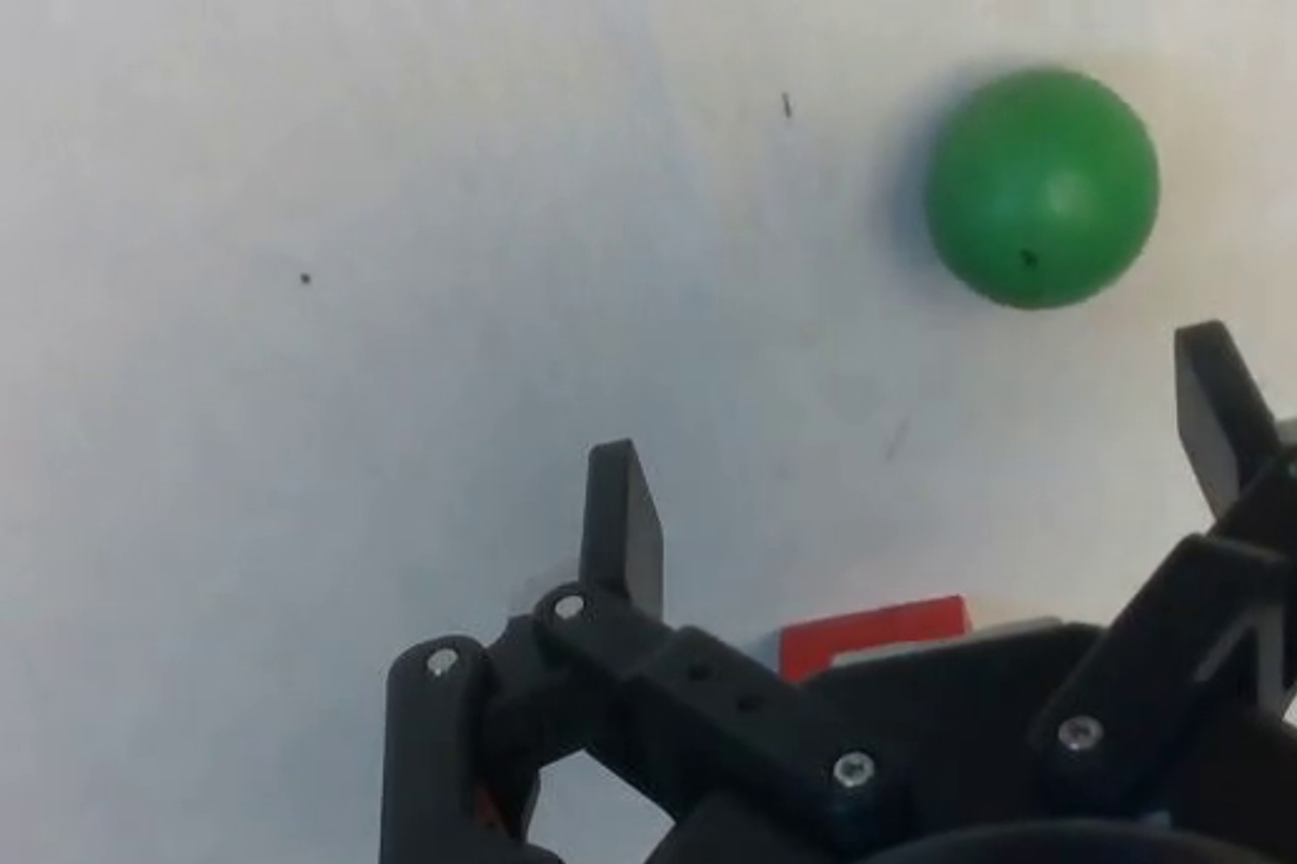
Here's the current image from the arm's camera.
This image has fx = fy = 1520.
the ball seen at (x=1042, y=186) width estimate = 4 centimeters
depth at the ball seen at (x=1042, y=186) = 27 centimeters
